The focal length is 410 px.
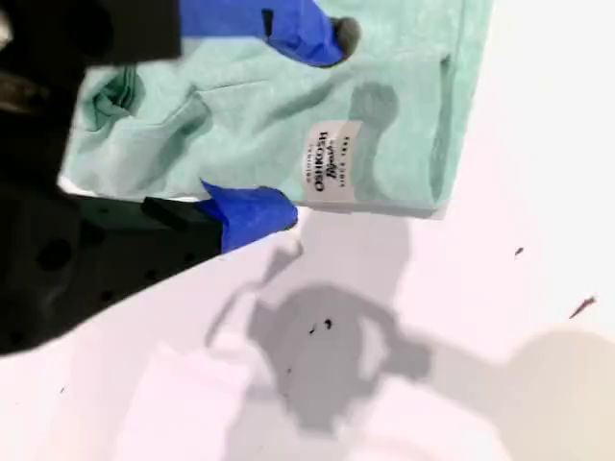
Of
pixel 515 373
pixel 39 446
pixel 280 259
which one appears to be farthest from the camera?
pixel 39 446

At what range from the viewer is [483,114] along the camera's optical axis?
11.6cm

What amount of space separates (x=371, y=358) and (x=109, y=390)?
15.2 centimetres

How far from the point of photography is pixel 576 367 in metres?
0.102

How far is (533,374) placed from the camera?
10.7 centimetres

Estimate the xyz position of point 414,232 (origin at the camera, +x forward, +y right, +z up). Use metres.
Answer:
(0.125, 0.026, -0.004)

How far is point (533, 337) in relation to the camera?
0.352ft

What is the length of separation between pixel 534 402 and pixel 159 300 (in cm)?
15.4

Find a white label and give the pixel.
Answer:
(329, 165)

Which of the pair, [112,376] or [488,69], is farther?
[112,376]

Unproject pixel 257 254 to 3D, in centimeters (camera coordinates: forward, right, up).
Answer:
(16.0, -2.8, -1.4)

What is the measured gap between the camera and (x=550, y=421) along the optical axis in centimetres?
10.5

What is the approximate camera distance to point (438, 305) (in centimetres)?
12.1

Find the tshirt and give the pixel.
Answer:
(279, 115)

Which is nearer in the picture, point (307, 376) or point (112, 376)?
point (307, 376)

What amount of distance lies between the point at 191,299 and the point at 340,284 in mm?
76

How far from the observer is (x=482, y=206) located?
0.377ft

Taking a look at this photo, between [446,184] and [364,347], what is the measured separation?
2.44 inches

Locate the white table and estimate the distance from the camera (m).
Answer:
[500,317], 0.112 m

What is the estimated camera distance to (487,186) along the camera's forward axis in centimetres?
11.4
